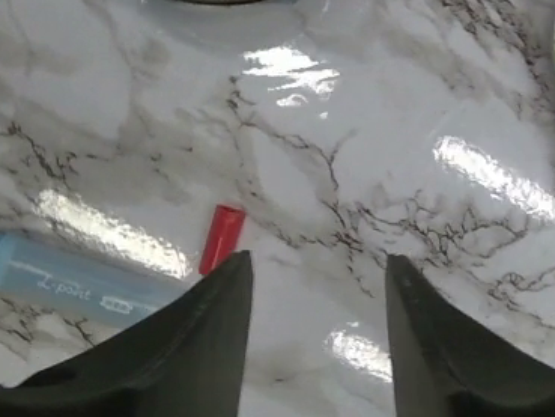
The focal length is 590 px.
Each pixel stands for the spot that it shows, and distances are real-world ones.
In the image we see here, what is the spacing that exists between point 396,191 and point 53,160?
14.6 cm

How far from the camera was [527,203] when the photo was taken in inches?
10.13

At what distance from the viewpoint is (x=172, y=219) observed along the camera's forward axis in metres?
0.259

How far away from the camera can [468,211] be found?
0.258 meters

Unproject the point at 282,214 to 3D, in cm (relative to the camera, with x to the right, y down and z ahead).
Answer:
(0.2, 0.3, 25.8)

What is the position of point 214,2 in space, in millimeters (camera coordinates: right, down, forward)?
(-19, -65, 186)

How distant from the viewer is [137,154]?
0.255 m

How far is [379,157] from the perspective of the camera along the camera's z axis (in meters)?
0.255

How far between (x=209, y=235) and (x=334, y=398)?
0.094 m

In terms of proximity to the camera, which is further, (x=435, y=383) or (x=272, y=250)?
(x=272, y=250)

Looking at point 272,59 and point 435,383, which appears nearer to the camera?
point 435,383

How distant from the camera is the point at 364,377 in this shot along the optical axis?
0.268 m

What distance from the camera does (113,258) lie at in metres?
0.261

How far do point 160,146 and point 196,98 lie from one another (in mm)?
25

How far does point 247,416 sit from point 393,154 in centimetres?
13.5

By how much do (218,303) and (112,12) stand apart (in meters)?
0.176

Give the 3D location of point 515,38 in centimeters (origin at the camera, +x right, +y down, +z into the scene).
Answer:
(10.4, -7.5, 24.7)

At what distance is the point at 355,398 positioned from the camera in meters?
0.270

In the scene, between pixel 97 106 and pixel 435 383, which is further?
pixel 97 106

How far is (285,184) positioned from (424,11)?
0.314ft

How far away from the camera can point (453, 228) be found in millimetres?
259
